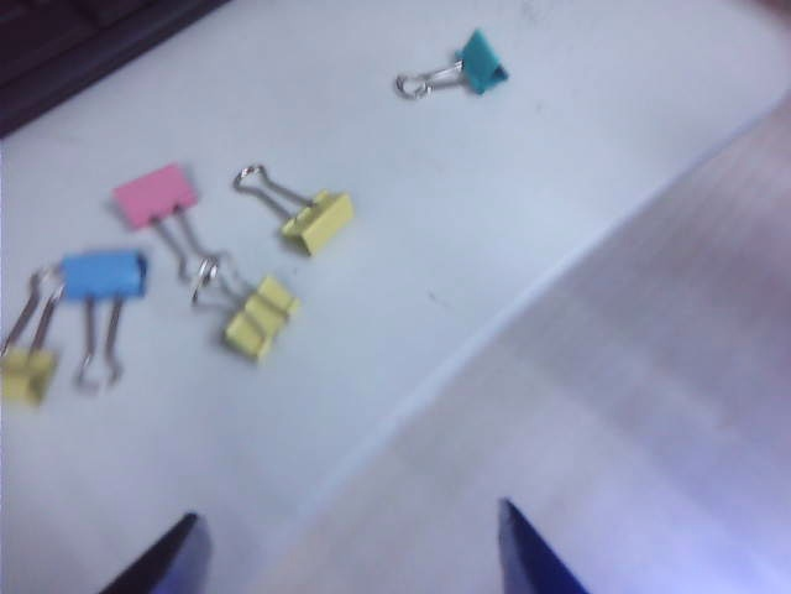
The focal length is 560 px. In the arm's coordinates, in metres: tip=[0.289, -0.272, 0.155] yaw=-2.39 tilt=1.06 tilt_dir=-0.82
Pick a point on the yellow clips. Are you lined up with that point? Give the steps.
Yellow clips: pixel (29, 374)
Spot straight below the gripper: (365, 577)
Gap right in the picture ≈ -0.112 m
Gap up in the picture ≈ 0.055 m
Picture right, in the arm's axes = (cos(yaw), sin(yaw)) = (cos(-2.39), sin(-2.39)) = (-0.731, -0.683)
Picture up, in the arm's axes = (-sin(yaw), cos(yaw)) = (0.683, -0.731)
Move = gap right × picture right + gap up × picture up = -0.112 × (-0.731, -0.683) + 0.055 × (0.683, -0.731) = (0.119, 0.036) m
New position = tip + move = (0.289, -0.272) + (0.119, 0.036) = (0.408, -0.236) m
Length of the move = √(0.119² + 0.036²) = 0.124 m
Lined up (within 0.02 m)? 0.124 ≥ 0.02, so no
